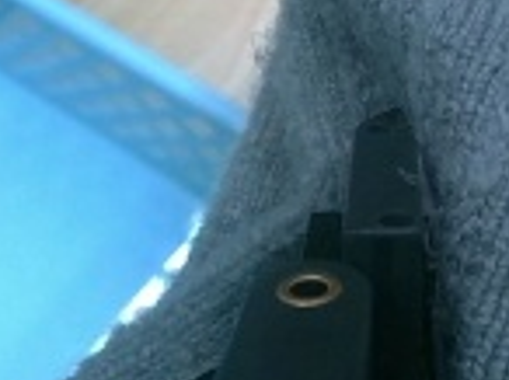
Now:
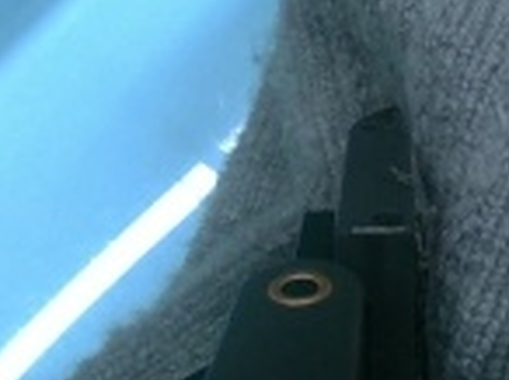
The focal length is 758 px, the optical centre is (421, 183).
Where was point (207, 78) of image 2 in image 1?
out of view
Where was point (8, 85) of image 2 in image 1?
out of view
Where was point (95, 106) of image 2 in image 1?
out of view
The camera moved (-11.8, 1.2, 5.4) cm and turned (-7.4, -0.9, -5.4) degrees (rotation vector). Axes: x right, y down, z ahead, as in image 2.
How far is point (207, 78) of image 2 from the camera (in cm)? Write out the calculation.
Same point in image 1: out of view, so can't triangulate
Depth by eye ≈ 20.0 cm
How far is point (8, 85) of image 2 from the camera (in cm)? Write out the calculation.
Same point in image 1: out of view, so can't triangulate
Depth by eye ≈ 19.6 cm
